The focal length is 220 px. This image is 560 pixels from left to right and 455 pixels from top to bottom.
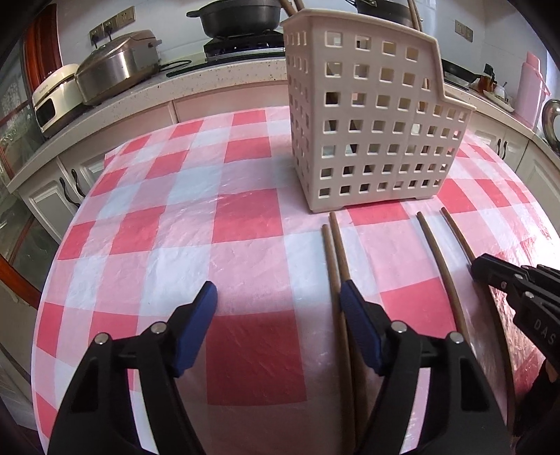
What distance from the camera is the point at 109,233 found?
0.180m

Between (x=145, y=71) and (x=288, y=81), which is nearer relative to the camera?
(x=288, y=81)

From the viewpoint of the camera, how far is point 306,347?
0.365ft

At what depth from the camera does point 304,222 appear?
0.172 meters

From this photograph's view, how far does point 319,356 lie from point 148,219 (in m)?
0.191

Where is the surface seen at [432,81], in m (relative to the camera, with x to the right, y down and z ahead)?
(0.100, -0.097, 0.088)

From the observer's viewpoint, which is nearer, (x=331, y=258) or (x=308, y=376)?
(x=308, y=376)

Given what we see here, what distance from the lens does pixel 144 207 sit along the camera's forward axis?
20.0 cm

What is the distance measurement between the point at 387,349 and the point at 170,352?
8.1cm

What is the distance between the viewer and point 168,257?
6.18 inches

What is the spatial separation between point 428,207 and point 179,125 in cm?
41.8

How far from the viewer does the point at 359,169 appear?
14.5 centimetres

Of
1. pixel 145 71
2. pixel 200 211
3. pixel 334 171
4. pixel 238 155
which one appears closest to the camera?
pixel 334 171

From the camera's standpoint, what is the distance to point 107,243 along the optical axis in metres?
0.171

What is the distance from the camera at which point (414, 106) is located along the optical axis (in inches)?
4.14

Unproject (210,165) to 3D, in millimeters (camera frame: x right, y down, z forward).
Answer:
(-81, -77, 238)

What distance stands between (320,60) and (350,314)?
5.21 inches

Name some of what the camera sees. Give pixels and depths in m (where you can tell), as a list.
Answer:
- rice cooker (116,66)
- cream perforated utensil basket (370,118): 0.114 m
- black pot (242,17)
- pink flask (532,89)
